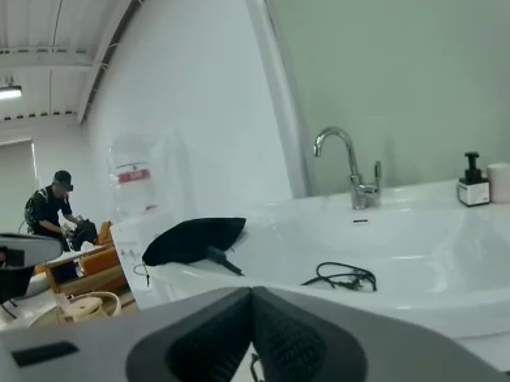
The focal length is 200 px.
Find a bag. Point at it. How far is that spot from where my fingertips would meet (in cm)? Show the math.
Where the fingertips would meet: pixel (237, 280), depth ≈ 10.7 cm
Bag: pixel (196, 239), depth ≈ 51.0 cm
Forward = object depth - fingertip depth = 51.0 - 10.7 = 40.3 cm
Right of the fingertips ≈ -13.7 cm
Down from the fingertips ≈ 8.4 cm
Total distance = √(forward² + right² + down²) = √(40.3² + (-13.7)² + 8.4²) = 43.4 cm
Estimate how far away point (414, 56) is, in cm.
50.7
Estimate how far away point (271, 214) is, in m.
0.802
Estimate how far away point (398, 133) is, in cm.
60.7
